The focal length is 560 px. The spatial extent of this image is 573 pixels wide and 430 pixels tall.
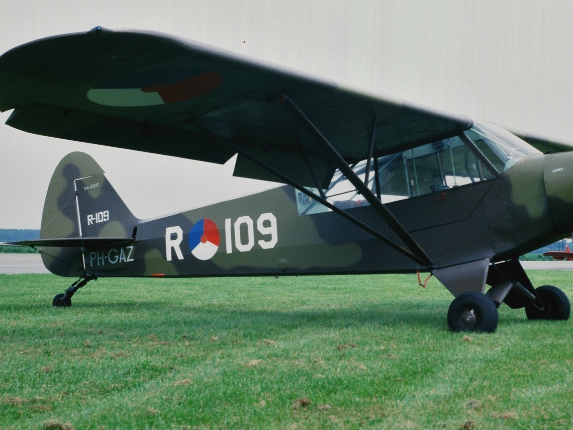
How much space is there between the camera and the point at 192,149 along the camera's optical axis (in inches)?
298

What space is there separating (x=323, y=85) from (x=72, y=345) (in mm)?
3478

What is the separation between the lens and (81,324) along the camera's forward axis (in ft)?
23.2

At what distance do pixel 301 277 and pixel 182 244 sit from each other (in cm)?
1144

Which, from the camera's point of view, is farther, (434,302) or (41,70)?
(434,302)

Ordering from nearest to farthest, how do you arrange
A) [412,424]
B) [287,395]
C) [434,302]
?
[412,424] → [287,395] → [434,302]

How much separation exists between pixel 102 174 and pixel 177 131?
4.08 m

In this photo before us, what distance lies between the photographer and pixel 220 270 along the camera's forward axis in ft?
28.3

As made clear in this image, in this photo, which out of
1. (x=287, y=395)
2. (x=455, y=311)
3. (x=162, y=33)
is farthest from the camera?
(x=455, y=311)

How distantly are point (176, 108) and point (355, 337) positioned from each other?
308 centimetres

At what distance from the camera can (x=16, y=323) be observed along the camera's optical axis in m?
7.16

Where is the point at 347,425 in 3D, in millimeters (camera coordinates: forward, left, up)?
(2748, -297, -1024)

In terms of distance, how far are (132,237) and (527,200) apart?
21.7ft

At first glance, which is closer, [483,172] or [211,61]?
[211,61]

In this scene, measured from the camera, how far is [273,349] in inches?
198

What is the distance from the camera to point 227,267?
8.53m

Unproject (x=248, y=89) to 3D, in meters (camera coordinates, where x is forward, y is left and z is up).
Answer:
(5.75, 0.39, 1.28)

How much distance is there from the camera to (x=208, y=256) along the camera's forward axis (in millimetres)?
8727

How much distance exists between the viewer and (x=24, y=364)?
14.8 ft

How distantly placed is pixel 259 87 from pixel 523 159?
3.06m

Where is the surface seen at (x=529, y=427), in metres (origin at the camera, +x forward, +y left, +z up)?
(2.63, -1.16, -1.02)

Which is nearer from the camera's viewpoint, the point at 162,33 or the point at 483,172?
the point at 162,33

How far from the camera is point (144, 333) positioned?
626cm
